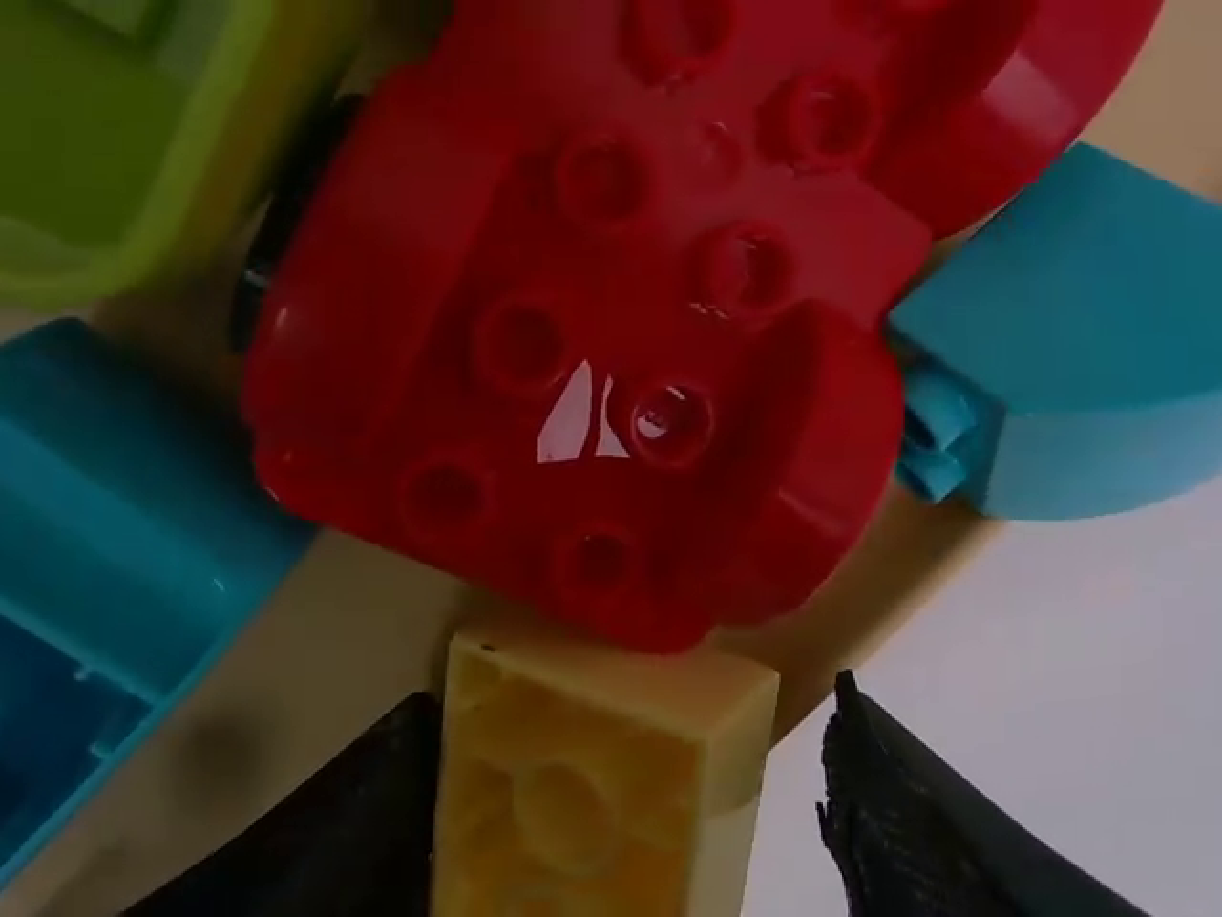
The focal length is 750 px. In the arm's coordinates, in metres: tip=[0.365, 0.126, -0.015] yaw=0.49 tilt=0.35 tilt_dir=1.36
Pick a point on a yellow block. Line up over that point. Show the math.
Yellow block: at (571, 814)
Where the gripper would land: (631, 736)
Offset right in the image: about -0.010 m
Offset up in the image: about 0.004 m
Image right, in the arm's axes = (cos(yaw), sin(yaw)) = (cos(0.49), sin(0.49)) = (0.882, 0.471)
Image up, in the arm's axes = (-sin(yaw), cos(yaw)) = (-0.471, 0.882)
Move = offset right * image right + offset up * image up = -0.010 * (0.882, 0.471) + 0.004 * (-0.471, 0.882) = (-0.011, -0.001) m
Target = tip + move = (0.365, 0.126) + (-0.011, -0.001) = (0.354, 0.125) m
Distance to move = sqrt((-0.011)^2 + (-0.001)^2) = 0.011 m
Lined up already (within 0.02 m)? 0.011 < 0.02, so yes
